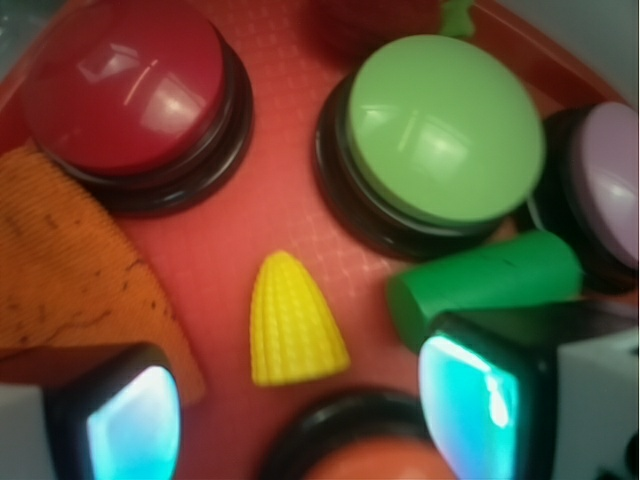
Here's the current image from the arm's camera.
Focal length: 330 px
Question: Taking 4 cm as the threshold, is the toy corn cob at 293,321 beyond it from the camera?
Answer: Yes

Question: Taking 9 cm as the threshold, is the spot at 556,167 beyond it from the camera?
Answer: Yes

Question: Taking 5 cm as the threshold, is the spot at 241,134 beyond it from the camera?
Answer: Yes

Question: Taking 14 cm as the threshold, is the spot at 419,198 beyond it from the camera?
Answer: No

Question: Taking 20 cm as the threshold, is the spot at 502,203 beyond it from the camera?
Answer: No

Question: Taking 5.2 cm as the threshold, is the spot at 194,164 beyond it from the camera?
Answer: Yes

